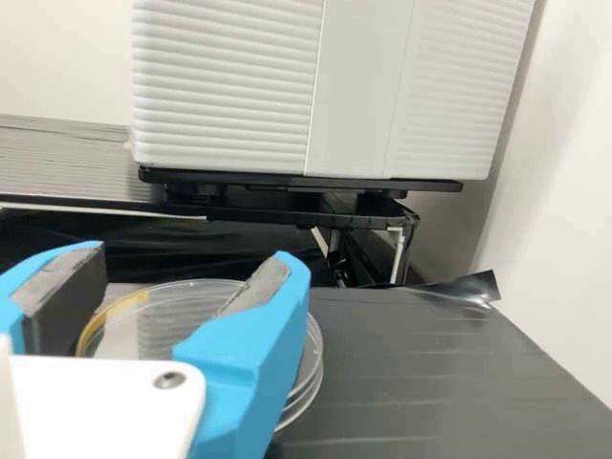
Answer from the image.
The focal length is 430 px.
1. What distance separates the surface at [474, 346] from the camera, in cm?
approx. 19.5 centimeters
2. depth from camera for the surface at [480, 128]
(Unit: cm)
approx. 39.9 centimeters
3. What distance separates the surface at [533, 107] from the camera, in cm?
approx. 38.5 centimeters
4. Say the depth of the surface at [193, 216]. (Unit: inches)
approx. 15.5 inches
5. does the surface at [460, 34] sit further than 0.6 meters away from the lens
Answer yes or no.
no
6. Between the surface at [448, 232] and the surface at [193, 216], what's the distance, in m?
approx. 0.299 meters
